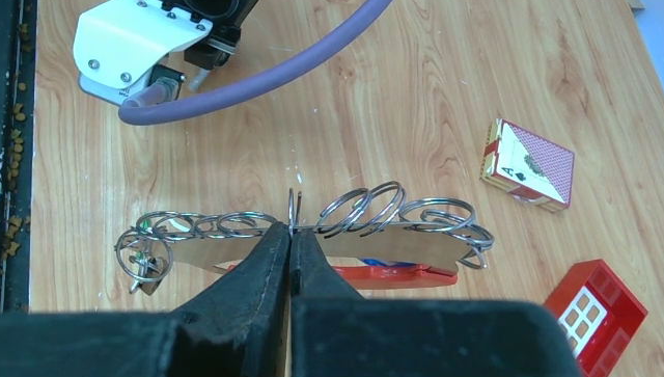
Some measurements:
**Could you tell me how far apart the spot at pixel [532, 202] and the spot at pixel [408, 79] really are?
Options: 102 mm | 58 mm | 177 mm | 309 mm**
177 mm

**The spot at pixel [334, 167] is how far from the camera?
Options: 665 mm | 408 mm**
408 mm

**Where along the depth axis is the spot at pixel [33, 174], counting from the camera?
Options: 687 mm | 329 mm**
329 mm

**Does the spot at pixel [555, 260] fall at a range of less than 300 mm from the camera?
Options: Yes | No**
No

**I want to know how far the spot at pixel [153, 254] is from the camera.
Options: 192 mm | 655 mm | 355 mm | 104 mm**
192 mm

